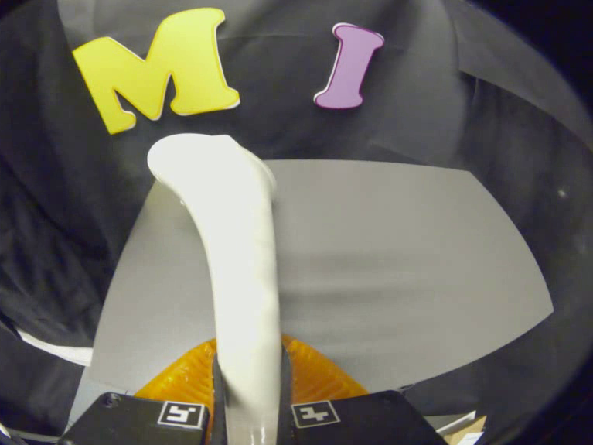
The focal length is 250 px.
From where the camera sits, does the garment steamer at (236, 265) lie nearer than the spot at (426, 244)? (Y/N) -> Y
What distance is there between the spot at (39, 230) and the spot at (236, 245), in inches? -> Roughly 6.6 inches in a straight line.
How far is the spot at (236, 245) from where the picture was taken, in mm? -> Roughly 126 millimetres from the viewpoint.
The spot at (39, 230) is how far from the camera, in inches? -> Roughly 4.7 inches from the viewpoint.
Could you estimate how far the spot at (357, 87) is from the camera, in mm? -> The camera is 560 millimetres from the spot at (357, 87).
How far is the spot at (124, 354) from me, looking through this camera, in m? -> Estimated at 0.145 metres.
